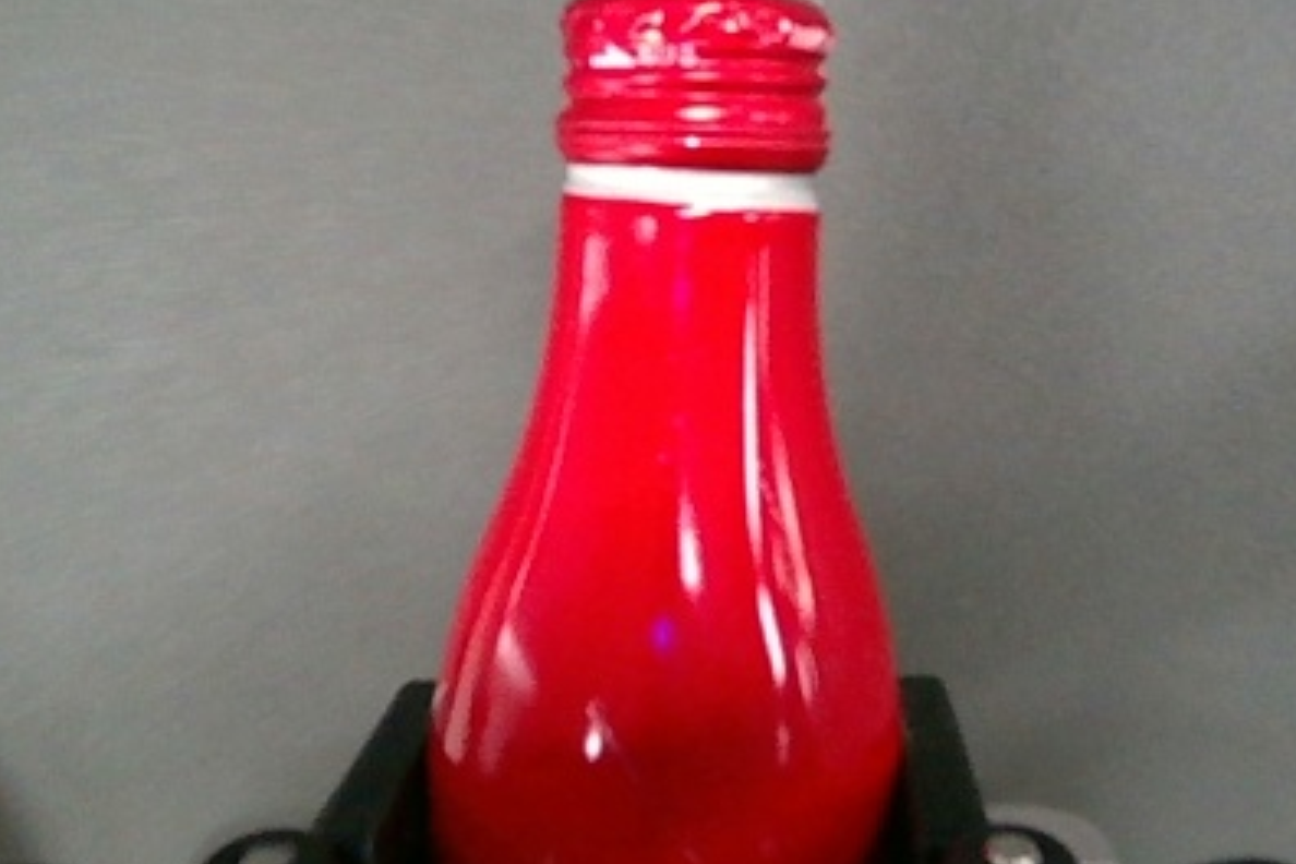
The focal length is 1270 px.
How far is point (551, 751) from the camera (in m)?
0.118
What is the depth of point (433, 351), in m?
0.196
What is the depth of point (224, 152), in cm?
19.3
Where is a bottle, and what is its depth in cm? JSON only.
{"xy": [666, 734], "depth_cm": 11.6}
